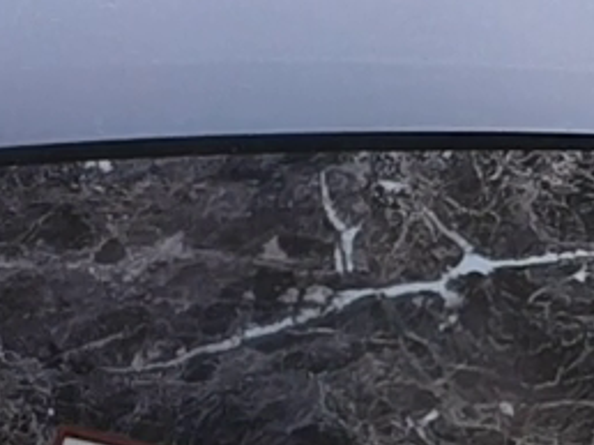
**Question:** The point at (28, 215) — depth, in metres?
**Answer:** 0.422m

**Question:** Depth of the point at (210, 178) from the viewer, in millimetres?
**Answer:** 439mm

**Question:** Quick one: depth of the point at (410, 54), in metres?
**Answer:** 0.446m

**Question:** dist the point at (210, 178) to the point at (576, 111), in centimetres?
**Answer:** 23.4cm

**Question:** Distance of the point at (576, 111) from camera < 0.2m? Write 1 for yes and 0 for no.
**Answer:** 0

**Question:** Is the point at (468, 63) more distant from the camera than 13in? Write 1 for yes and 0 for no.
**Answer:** 1

